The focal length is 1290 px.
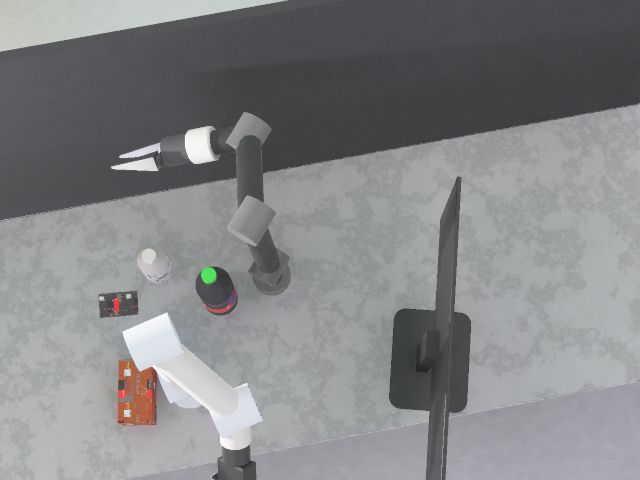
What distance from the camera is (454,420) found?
344.9 cm

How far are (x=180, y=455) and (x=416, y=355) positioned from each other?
1.824 ft

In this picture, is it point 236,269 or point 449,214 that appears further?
point 236,269

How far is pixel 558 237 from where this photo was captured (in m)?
2.871

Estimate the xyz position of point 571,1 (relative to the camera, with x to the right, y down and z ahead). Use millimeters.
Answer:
(531, -504, 2715)

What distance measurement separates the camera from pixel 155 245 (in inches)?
113.03

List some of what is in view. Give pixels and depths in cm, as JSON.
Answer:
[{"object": "box", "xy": [136, 394], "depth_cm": 272.1}, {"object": "bottle", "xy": [154, 264], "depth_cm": 272.3}]

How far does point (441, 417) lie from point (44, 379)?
93.5 centimetres

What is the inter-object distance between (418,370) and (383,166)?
0.472 m

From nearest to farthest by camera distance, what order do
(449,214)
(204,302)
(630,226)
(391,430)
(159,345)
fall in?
(159,345)
(449,214)
(204,302)
(630,226)
(391,430)

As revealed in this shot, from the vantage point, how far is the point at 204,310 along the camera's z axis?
2.841m

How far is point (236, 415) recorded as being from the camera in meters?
2.415

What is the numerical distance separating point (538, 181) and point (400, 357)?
0.509 meters

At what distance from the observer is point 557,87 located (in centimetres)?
331.9

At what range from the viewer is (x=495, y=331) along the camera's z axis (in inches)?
111.38

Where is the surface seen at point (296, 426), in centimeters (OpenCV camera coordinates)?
(-5.1, 40.5, 278.8)

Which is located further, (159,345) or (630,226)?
(630,226)

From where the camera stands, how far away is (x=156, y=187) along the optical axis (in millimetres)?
3535
